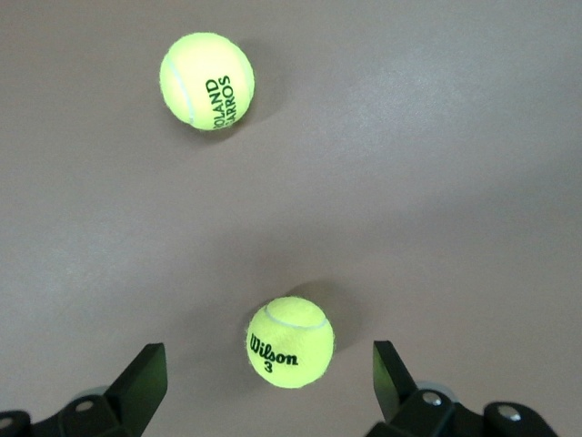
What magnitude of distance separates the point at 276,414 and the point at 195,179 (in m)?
0.222

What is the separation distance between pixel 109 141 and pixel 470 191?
308 millimetres

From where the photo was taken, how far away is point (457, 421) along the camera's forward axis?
9.9 cm

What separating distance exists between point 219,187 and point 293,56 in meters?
0.123

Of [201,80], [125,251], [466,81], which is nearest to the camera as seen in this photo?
[201,80]

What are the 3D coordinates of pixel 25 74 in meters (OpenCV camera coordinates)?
(-0.231, -0.125, 0.300)

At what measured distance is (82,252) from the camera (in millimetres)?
311

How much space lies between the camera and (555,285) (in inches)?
11.53

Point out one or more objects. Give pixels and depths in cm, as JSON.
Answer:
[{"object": "ball marked Roland Garros", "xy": [207, 79], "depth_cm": 23.2}, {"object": "ball marked Wilson", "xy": [290, 342], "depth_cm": 24.7}]

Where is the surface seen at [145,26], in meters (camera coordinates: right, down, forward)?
(-0.124, -0.162, 0.292)

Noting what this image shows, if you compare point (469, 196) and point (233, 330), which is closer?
point (469, 196)

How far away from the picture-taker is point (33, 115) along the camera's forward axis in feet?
0.993

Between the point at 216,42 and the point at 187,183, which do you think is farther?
the point at 187,183

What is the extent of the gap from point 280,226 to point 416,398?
0.678 feet

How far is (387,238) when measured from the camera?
29.6cm

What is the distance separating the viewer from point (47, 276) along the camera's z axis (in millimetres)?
315

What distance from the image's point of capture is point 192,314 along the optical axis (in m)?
0.311

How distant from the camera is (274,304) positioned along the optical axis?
273mm
